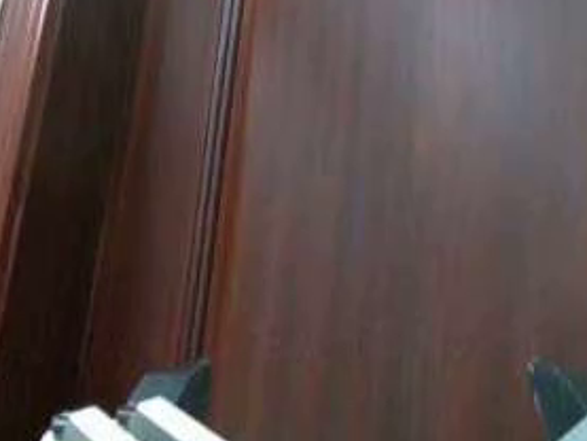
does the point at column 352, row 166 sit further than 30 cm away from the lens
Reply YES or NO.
YES.
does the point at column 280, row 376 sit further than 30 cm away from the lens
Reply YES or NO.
YES.
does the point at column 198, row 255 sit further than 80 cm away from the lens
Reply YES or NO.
NO.
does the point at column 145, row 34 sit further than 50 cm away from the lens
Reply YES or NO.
YES.
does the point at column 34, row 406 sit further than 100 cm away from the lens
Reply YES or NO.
NO.
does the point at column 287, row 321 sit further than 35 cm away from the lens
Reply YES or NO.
YES.
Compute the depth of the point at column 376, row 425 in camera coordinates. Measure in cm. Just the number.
52.8
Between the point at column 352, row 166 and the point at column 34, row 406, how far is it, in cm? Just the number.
32.0
